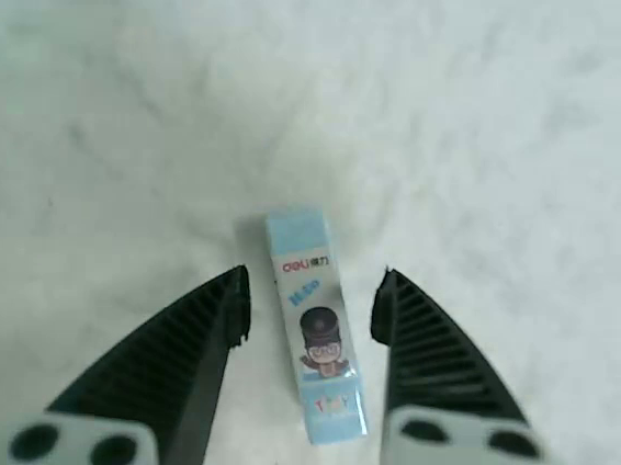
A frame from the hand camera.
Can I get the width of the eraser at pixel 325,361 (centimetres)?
1.6
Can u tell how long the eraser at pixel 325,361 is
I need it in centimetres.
6.6
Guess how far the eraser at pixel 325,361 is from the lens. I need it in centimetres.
13.6
